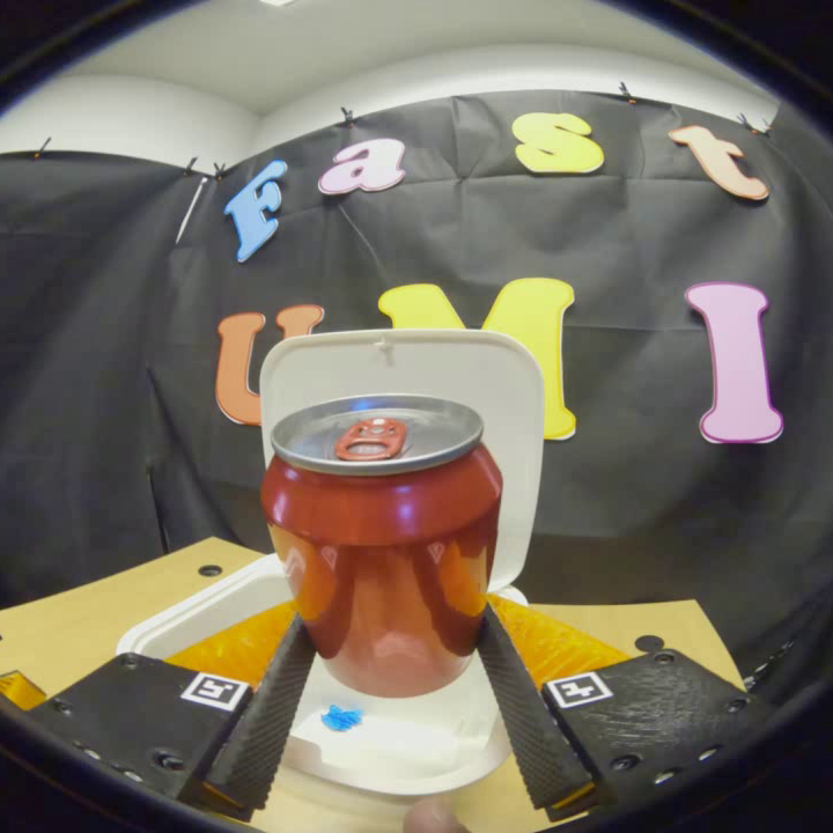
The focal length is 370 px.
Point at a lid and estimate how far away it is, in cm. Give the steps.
Location: (362, 435)
Opposite edges: (271, 442), (481, 428)
Size in pixels = √((481 - 271)² + (442 - 428)²) = 210 px
Actual size ≈ 5.2 cm
Depth = focal length × actual size / size in pixels = 370 × 5.2 / 210 = 9.2 cm
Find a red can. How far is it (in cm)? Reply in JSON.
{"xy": [382, 484], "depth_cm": 7.7}
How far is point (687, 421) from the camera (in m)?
0.442
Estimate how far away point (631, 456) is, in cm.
48.8
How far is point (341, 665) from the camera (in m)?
0.105
